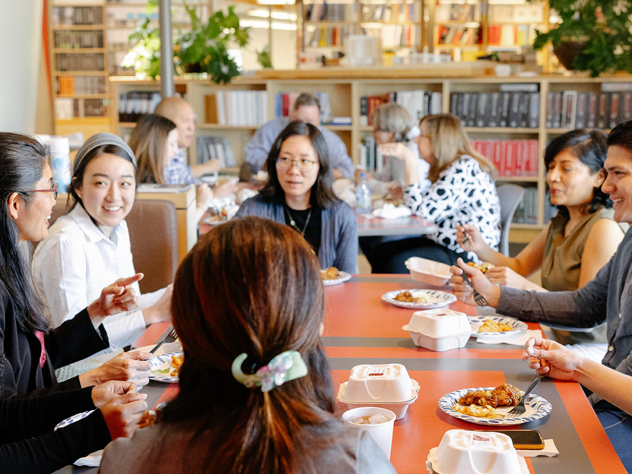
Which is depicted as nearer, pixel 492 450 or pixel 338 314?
pixel 492 450

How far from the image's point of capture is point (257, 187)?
5.65 metres

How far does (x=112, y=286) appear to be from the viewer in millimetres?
2345

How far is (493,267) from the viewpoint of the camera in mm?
2833

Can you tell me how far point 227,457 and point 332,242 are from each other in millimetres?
2745

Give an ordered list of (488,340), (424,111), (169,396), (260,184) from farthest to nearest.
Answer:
(424,111) > (260,184) > (488,340) > (169,396)

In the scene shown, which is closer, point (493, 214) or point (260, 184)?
point (493, 214)

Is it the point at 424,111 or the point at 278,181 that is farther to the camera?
the point at 424,111

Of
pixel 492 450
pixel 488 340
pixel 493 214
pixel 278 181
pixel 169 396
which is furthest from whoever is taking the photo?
pixel 493 214

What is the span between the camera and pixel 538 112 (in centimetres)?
747

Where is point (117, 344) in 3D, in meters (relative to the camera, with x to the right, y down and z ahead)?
(-0.62, 0.34, 2.66)

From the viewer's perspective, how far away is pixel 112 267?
3.02m

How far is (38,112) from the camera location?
22.1 ft

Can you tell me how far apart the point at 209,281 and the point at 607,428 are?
149 centimetres

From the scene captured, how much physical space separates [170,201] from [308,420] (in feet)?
9.32

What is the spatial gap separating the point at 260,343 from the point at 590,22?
6.93 meters

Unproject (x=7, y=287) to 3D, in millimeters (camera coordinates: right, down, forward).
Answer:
(-763, 125, 2118)

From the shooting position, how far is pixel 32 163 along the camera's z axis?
7.40ft

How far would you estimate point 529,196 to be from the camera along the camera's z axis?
7542mm

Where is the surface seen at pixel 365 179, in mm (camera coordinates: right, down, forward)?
(328, -374, 5598)

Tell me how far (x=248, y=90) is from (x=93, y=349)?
18.5ft

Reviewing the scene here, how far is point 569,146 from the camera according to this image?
298 centimetres

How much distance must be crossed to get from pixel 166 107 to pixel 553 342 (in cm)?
405
